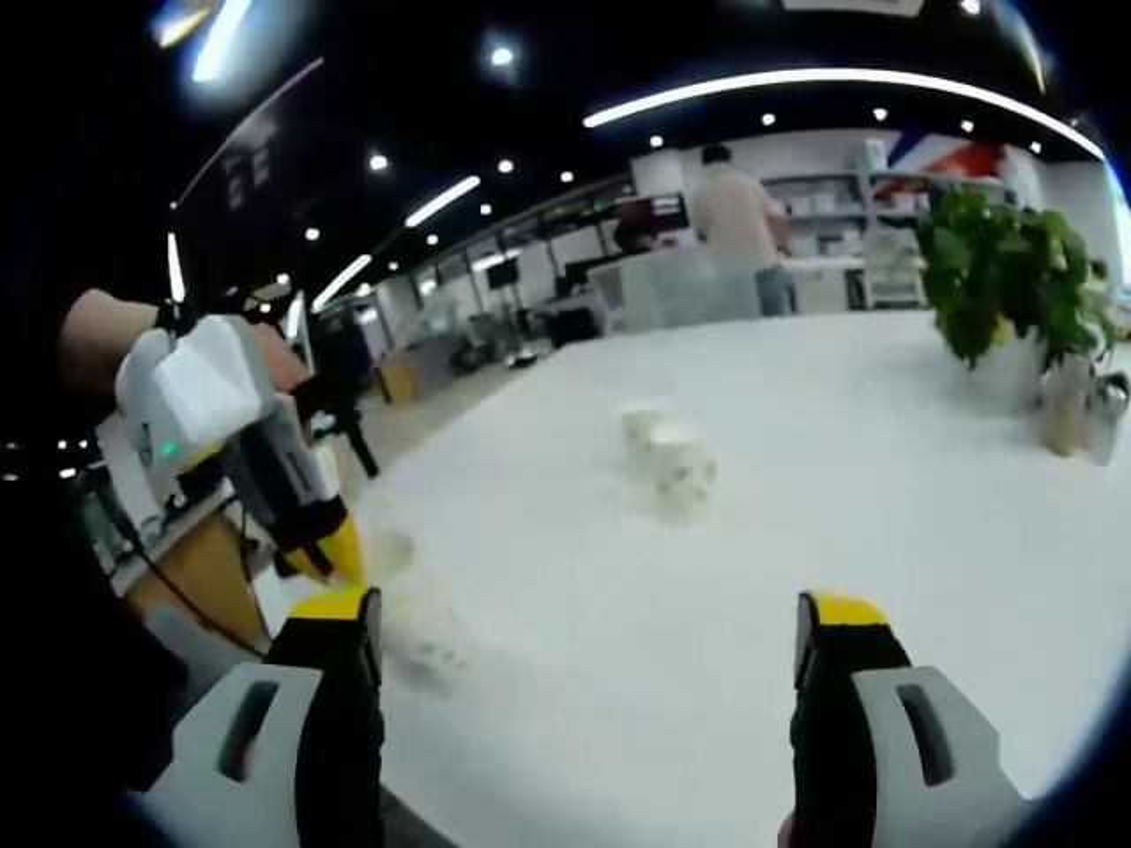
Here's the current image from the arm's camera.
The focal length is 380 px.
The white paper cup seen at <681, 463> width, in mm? 63 millimeters
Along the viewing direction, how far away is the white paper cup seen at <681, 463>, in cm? 31.2 centimeters
